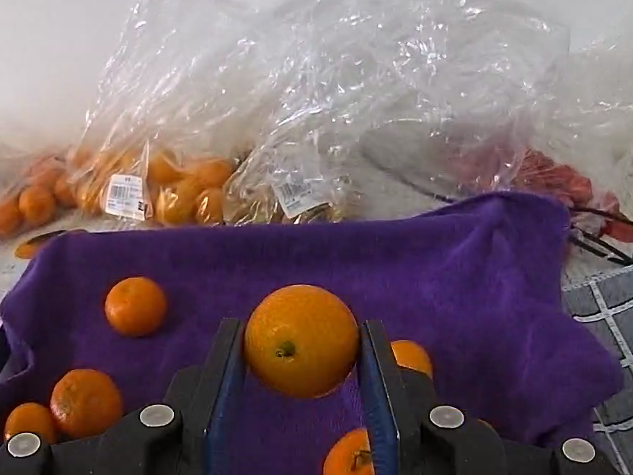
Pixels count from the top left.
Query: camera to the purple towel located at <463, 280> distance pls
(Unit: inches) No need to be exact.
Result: Roughly 10 inches
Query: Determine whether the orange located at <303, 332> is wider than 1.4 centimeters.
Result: Yes
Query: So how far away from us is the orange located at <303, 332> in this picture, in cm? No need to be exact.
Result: Roughly 11 centimeters
